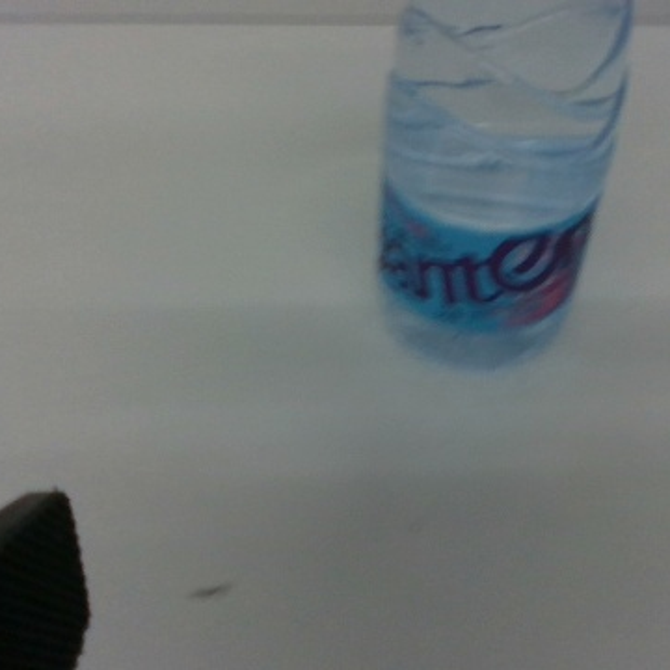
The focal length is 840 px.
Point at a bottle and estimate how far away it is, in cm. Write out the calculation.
Location: (458, 213)
Opposite edges: (383, 172), (602, 188)
Size in pixels = sqrt((602 - 383)**2 + (188 - 172)**2) = 220 px
Actual size ~ 6.0 cm
Depth = focal length * actual size / size in pixels = 840 * 6.0 / 220 = 22.9 cm
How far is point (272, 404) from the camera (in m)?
0.268
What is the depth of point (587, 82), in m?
0.207
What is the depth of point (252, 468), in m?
0.251
